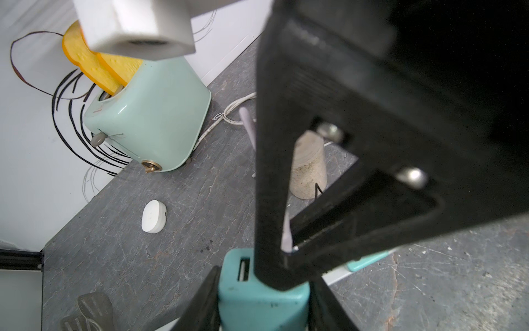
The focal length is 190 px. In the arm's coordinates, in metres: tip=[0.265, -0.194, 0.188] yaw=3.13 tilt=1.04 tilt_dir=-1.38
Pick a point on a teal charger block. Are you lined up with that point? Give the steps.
Teal charger block: pixel (258, 309)
Going straight down, the gripper lands at: (263, 271)
Gap right in the image ≈ 0.005 m (measured in the arm's xy plane; from this camera angle, the point appears left of the landing spot)
Gap up in the image ≈ -0.013 m
Image right, in the arm's axes = (cos(yaw), sin(yaw)) = (cos(3.13), sin(3.13)) = (-1.000, 0.012)
Image up, in the arm's axes = (-sin(yaw), cos(yaw)) = (-0.012, -1.000)
Move = gap right × image right + gap up × image up = 0.005 × (-1.000, 0.012) + (-0.013) × (-0.012, -1.000) = (-0.005, 0.013) m
New position = tip + move = (0.265, -0.194) + (-0.005, 0.013) = (0.260, -0.181) m
Length of the move = √((-0.005)² + 0.013²) = 0.014 m
Lined up (within 0.02 m)? 0.014 < 0.02, so yes
